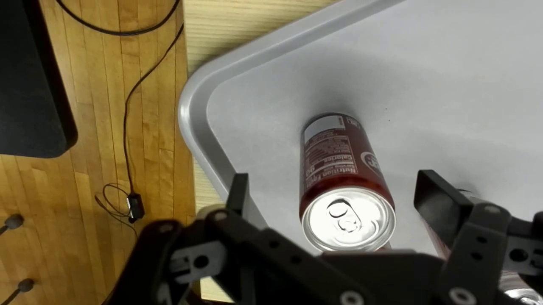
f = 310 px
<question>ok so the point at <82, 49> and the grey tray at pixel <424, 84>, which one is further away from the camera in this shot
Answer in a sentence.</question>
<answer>In terms of distance to the camera, between the point at <82, 49> and the grey tray at pixel <424, 84> the larger belongs to the point at <82, 49>.</answer>
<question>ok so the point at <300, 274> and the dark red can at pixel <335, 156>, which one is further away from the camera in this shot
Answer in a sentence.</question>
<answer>In terms of distance to the camera, between the point at <300, 274> and the dark red can at pixel <335, 156> the larger belongs to the dark red can at pixel <335, 156>.</answer>
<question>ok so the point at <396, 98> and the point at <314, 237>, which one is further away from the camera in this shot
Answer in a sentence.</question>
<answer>In terms of distance to the camera, between the point at <396, 98> and the point at <314, 237> the larger belongs to the point at <396, 98>.</answer>
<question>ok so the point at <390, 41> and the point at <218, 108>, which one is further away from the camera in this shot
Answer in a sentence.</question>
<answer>In terms of distance to the camera, between the point at <390, 41> and the point at <218, 108> the larger belongs to the point at <218, 108>.</answer>
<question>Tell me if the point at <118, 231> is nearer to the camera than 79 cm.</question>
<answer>no</answer>
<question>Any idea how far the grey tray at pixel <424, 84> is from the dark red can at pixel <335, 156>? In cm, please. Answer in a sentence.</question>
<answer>distance from the grey tray at pixel <424, 84> to the dark red can at pixel <335, 156> is roughly 10.6 cm</answer>
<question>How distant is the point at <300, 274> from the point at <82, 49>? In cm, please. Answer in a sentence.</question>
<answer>The segment joining the point at <82, 49> and the point at <300, 274> has a length of 114.7 cm.</answer>
